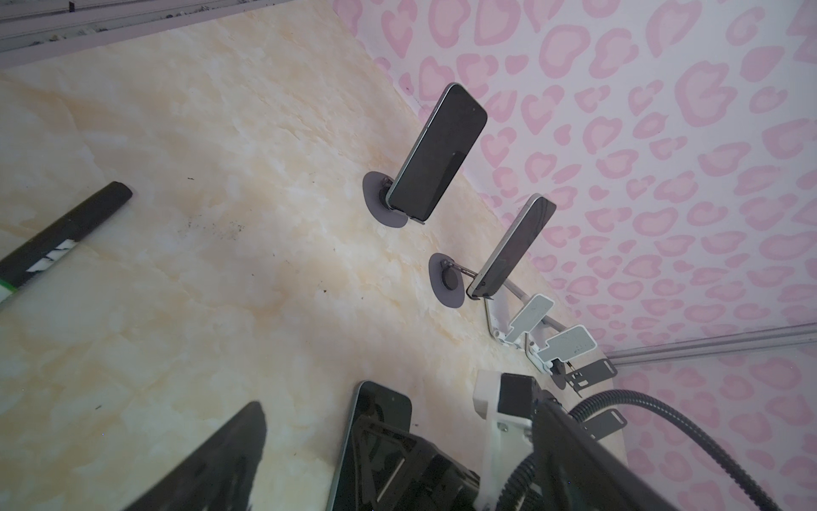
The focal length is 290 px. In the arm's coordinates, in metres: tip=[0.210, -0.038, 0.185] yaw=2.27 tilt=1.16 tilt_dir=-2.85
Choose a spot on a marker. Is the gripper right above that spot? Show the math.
Marker: at (86, 220)
Spot straight below the gripper: (233, 425)
Error right in the image ≈ -0.121 m
Error up in the image ≈ 0.106 m
Image right, in the arm's axes = (cos(yaw), sin(yaw)) = (cos(2.27), sin(2.27)) = (-0.644, 0.765)
Image up, in the arm's axes = (-sin(yaw), cos(yaw)) = (-0.765, -0.644)
Move = error right * image right + error up * image up = -0.121 * (-0.644, 0.765) + 0.106 * (-0.765, -0.644) = (-0.003, -0.161) m
Goal = tip + move = (0.210, -0.038) + (-0.003, -0.161) = (0.207, -0.199) m
Length of the move = sqrt((-0.003)^2 + (-0.161)^2) = 0.161 m
Lined up (within 0.02 m)? 0.161 >= 0.02, so no
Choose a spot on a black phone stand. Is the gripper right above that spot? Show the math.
Black phone stand: at (378, 182)
Spot straight below the gripper: (233, 425)
Error right in the image ≈ 0.114 m
Error up in the image ≈ 0.289 m
Image right, in the arm's axes = (cos(yaw), sin(yaw)) = (cos(2.27), sin(2.27)) = (-0.644, 0.765)
Image up, in the arm's axes = (-sin(yaw), cos(yaw)) = (-0.765, -0.644)
Move = error right * image right + error up * image up = 0.114 * (-0.644, 0.765) + 0.289 * (-0.765, -0.644) = (-0.295, -0.099) m
Goal = tip + move = (0.210, -0.038) + (-0.295, -0.099) = (-0.085, -0.137) m
Length of the move = sqrt((-0.295)^2 + (-0.099)^2) = 0.311 m
Lined up (within 0.02 m)? 0.311 >= 0.02, so no
